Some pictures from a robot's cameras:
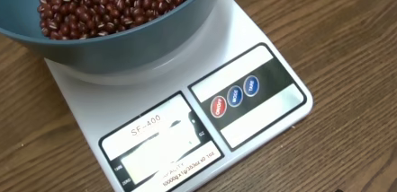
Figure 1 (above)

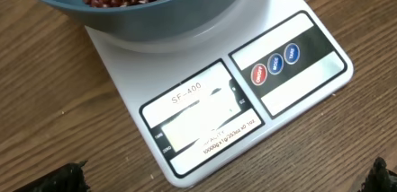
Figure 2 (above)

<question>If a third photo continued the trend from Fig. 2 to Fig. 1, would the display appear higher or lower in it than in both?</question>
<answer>Lower.</answer>
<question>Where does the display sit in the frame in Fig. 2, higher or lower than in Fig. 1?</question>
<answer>Higher.</answer>
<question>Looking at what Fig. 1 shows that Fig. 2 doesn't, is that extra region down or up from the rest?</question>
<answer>Up.</answer>
